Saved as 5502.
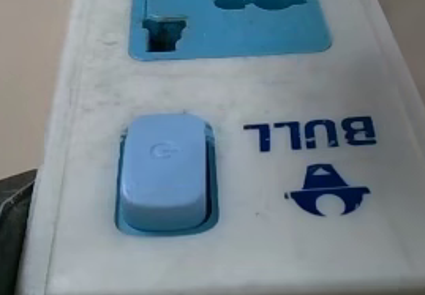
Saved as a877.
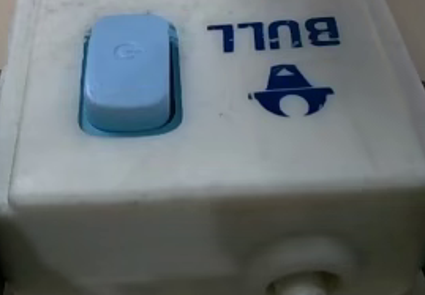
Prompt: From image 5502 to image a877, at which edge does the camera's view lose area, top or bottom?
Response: top

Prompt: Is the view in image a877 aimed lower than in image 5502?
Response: yes

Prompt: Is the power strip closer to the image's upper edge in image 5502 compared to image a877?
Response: no

